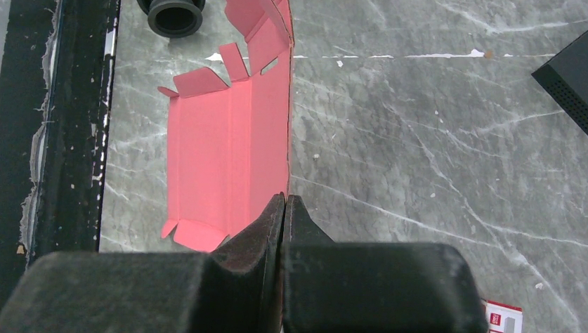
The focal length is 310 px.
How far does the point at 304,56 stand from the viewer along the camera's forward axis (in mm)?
348

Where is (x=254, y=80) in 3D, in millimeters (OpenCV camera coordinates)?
(-27, -60, 212)

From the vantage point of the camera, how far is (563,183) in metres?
0.33

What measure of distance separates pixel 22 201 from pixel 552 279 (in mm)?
550

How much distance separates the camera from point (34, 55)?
340 millimetres

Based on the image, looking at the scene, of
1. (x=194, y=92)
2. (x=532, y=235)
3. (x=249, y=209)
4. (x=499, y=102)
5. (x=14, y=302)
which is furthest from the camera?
(x=499, y=102)

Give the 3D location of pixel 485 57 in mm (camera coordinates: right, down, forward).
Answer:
(225, -129, 351)

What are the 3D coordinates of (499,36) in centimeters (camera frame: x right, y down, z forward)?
(24.6, -15.6, 35.6)

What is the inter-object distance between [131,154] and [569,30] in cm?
53.0

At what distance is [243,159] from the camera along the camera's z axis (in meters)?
0.23

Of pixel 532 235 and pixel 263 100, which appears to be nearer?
pixel 263 100

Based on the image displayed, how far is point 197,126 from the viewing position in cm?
26.8

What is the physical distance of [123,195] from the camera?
0.32 meters

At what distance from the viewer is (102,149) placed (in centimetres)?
32.7

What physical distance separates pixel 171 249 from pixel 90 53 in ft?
0.78

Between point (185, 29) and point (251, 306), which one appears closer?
point (251, 306)

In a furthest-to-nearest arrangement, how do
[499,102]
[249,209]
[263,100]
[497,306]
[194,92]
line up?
[499,102], [497,306], [194,92], [249,209], [263,100]

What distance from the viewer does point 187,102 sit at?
0.907 feet

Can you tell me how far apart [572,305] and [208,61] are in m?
0.47

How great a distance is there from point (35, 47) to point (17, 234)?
0.20 metres

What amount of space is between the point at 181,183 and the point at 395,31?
0.29 metres

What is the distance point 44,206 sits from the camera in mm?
314

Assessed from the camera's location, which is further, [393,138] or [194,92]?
[393,138]
